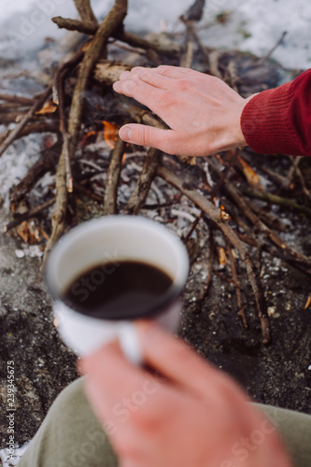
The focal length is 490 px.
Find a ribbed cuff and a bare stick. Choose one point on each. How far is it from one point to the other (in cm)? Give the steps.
Ribbed cuff: at (270, 122), depth ≈ 50.1 cm
Bare stick: at (232, 238), depth ≈ 60.0 cm
Offset in the image plane ≈ 12.3 cm
Depth offset = 60.0 - 50.1 = 9.9 cm
Distance = √(offset in the image plane² + depth offset²) = √(12.3² + 9.9²) = 15.8 cm
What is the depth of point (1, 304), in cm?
62.9
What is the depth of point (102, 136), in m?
0.760
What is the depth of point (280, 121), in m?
0.494
